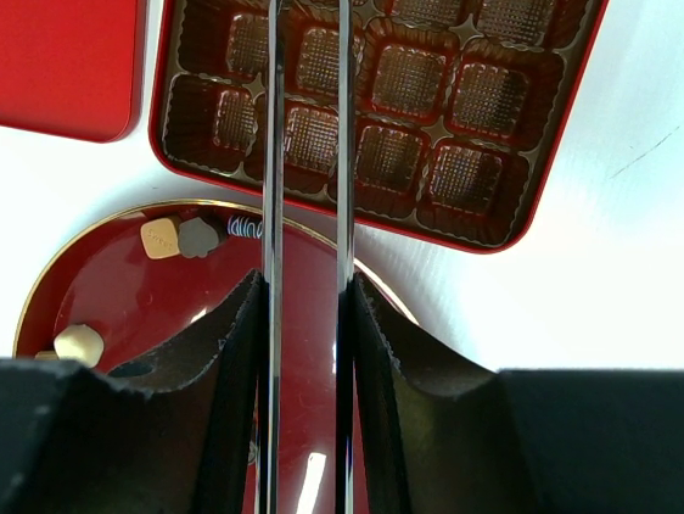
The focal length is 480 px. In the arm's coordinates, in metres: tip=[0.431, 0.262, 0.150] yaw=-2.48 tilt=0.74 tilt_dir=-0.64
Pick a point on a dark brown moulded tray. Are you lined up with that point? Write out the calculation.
Dark brown moulded tray: at (499, 102)
Where the gripper would land, going straight down: (363, 219)
Offset right in the image ≈ 0.068 m
Offset up in the image ≈ 0.064 m
Image right, in the arm's axes = (cos(yaw), sin(yaw)) = (cos(-2.48), sin(-2.48)) = (-0.789, -0.614)
Image up, in the arm's axes = (-sin(yaw), cos(yaw)) = (0.614, -0.789)
Move = offset right × image right + offset up × image up = 0.068 × (-0.789, -0.614) + 0.064 × (0.614, -0.789) = (-0.014, -0.092) m
Target = tip + move = (0.431, 0.262) + (-0.014, -0.092) = (0.417, 0.170) m
Distance to move = √((-0.014)² + (-0.092)²) = 0.093 m
Lined up (within 0.02 m)? 0.093 ≥ 0.02, so no
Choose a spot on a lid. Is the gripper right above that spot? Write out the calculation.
Lid: at (37, 16)
Where the gripper would land, going straight down: (363, 219)
Offset right in the image ≈ -0.205 m
Offset up in the image ≈ 0.119 m
Image right, in the arm's axes = (cos(yaw), sin(yaw)) = (cos(-2.48), sin(-2.48)) = (-0.789, -0.614)
Image up, in the arm's axes = (-sin(yaw), cos(yaw)) = (0.614, -0.789)
Move = offset right × image right + offset up × image up = -0.205 × (-0.789, -0.614) + 0.119 × (0.614, -0.789) = (0.235, 0.032) m
Target = tip + move = (0.431, 0.262) + (0.235, 0.032) = (0.666, 0.294) m
Distance to move = √(0.235² + 0.032²) = 0.237 m
Lined up (within 0.02 m)? 0.237 ≥ 0.02, so no
